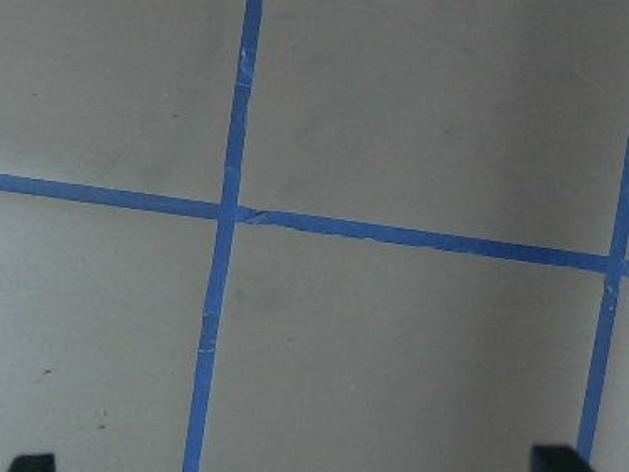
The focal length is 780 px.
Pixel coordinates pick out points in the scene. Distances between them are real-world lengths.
Judging from the image, how far is pixel (311,156) from pixel (412,220)? A rough figure will do. Answer: 7 cm.
How far does the camera sit from pixel (412,220)? A rough figure will do. Answer: 48 cm.
Report the depth value at pixel (52,111). A rough figure will do. Answer: 44 cm.
How far apart are pixel (29,335) and pixel (547,399) in real space, point to point? A rough figure will do. Answer: 32 cm.
For this image, determine the depth of pixel (348,241). A rough figure will do. Answer: 47 cm.
What's the distance from my viewpoint to pixel (19,271)? A rough figure will do. Answer: 45 cm.
How far does pixel (29,335) lie from the point of view of this shot? A rough figure will do. Answer: 46 cm.
